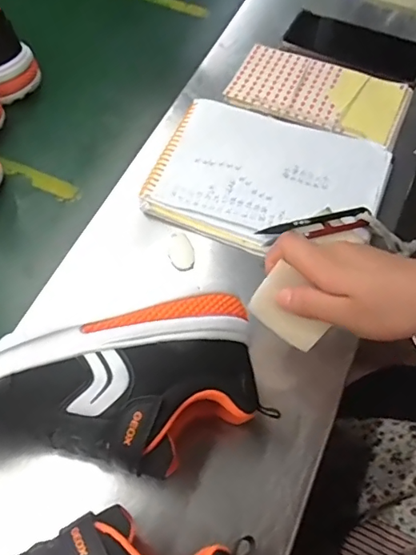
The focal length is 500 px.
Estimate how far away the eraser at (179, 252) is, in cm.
45.8
